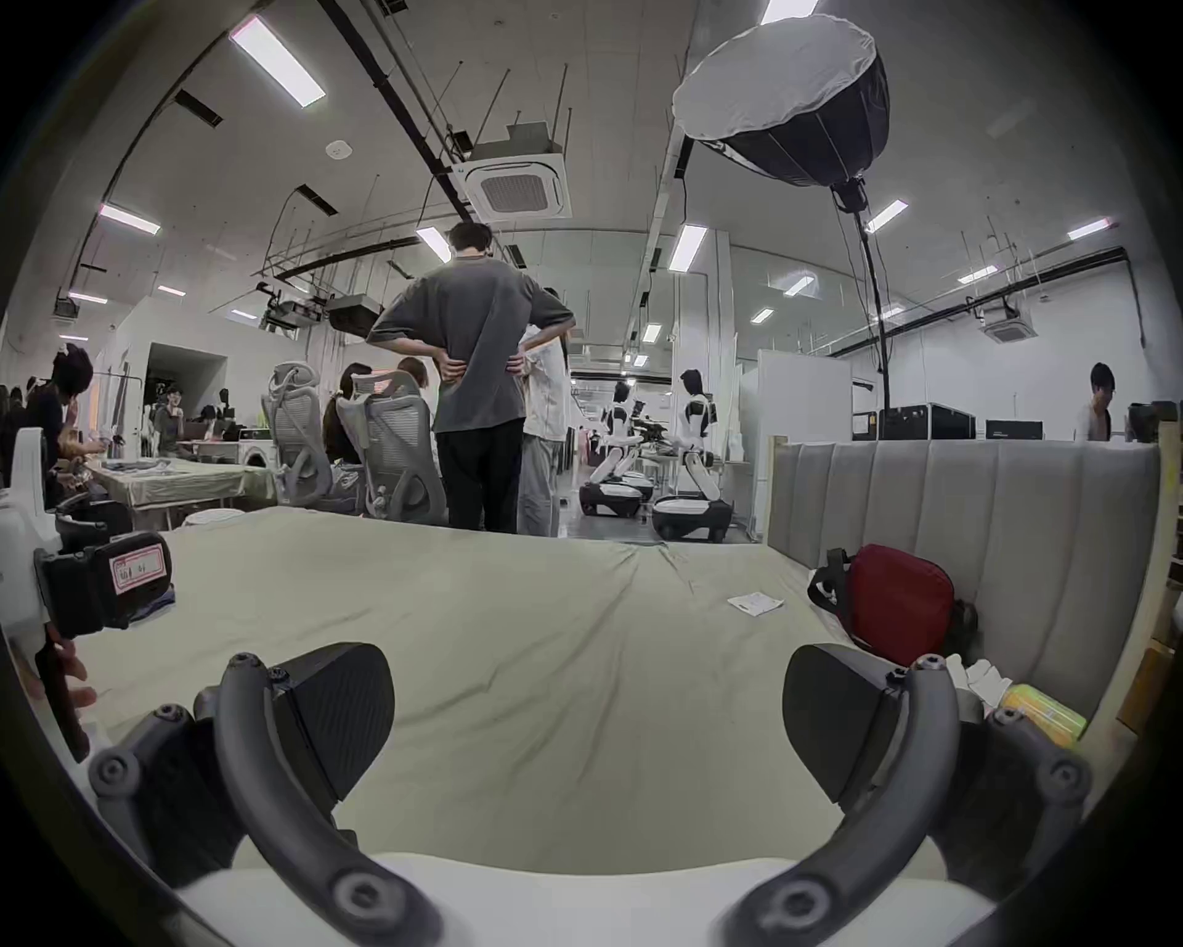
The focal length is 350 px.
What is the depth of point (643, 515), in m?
3.890
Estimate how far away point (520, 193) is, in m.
2.661
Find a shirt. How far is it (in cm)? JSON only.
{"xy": [470, 307], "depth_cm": 108.3}
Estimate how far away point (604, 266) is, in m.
5.988
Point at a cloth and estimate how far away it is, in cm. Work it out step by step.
Pixel: (478, 462)
Edge pixels: (441, 475), (519, 475)
Size in the image = 519 − 441 = 78 px
Physical size ≈ 28.1 cm
Depth = focal length × physical size / size in the image = 350 × 28.1 / 78 = 126.1 cm
